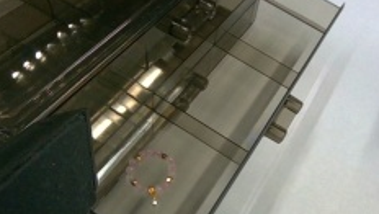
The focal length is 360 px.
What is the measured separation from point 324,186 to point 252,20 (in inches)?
6.17

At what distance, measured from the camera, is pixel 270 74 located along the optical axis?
28.6cm

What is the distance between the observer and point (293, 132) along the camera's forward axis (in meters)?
0.258

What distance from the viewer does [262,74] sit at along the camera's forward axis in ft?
0.943

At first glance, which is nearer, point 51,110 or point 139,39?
point 51,110

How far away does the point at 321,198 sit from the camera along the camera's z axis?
0.229 m

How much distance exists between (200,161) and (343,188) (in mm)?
102

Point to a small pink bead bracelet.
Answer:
[152,177]

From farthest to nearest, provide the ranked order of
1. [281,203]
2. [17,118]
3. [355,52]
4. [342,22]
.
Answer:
[342,22] → [355,52] → [281,203] → [17,118]

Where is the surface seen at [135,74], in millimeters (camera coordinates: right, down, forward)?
(-27, -17, 186)

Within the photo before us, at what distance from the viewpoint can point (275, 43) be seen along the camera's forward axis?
311 millimetres

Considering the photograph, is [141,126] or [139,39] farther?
[141,126]

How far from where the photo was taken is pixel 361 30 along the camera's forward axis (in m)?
0.328

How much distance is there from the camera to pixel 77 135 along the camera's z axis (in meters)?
0.083

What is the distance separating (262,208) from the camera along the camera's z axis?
22.4 cm

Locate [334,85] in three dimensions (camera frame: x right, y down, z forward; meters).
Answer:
(0.122, -0.018, 0.286)

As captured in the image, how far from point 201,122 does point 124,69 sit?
8.4cm
